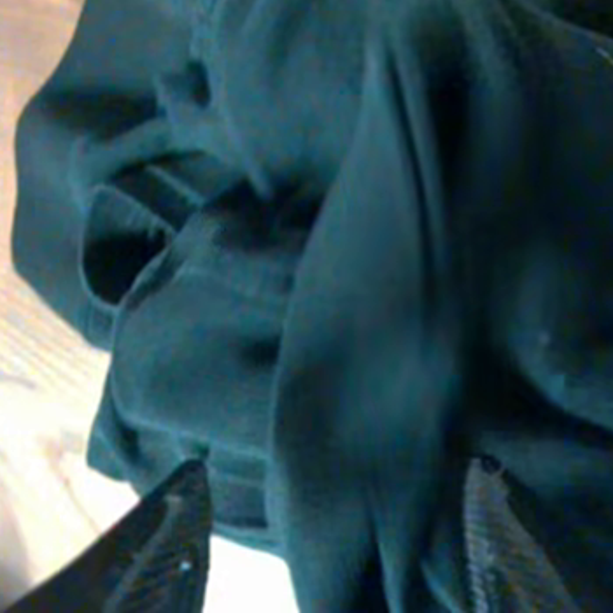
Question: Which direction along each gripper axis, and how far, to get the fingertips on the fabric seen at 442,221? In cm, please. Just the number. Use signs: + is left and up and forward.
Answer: [-2.5, +3.2, +5.5]

